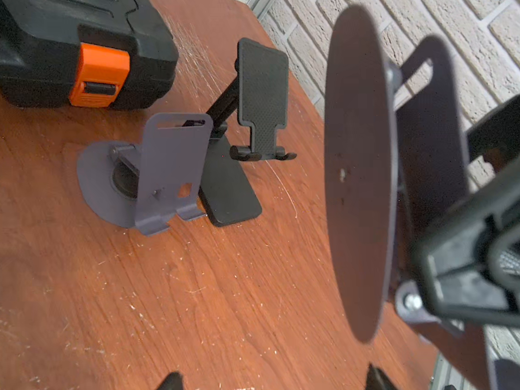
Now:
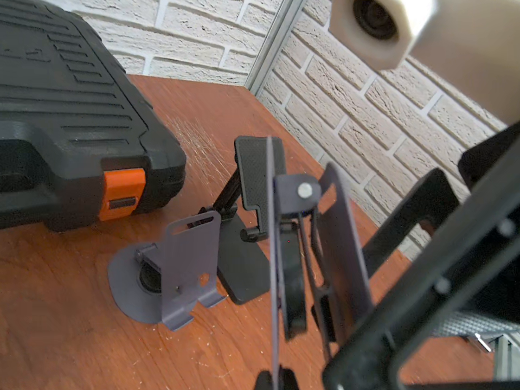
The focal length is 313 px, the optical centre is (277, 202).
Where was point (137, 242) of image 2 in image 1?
[112, 140]
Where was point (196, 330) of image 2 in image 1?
[170, 243]
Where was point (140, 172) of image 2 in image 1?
[124, 55]
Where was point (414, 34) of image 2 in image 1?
moved
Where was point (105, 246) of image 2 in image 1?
[76, 136]
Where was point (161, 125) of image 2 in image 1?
[153, 9]
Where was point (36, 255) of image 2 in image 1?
out of view
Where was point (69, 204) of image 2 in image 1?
[36, 72]
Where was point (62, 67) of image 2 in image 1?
out of view
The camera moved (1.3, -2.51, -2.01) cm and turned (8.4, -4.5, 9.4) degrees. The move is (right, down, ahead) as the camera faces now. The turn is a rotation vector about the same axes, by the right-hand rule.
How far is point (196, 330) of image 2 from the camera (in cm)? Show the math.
Same point in image 1: (170, 243)
Lens distortion: small, but non-square pixels can throw off triangulation
Estimated depth ~ 28.6 cm
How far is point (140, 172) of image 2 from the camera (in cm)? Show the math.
Same point in image 1: (124, 55)
Lens distortion: small, but non-square pixels can throw off triangulation
Estimated depth ~ 28.8 cm
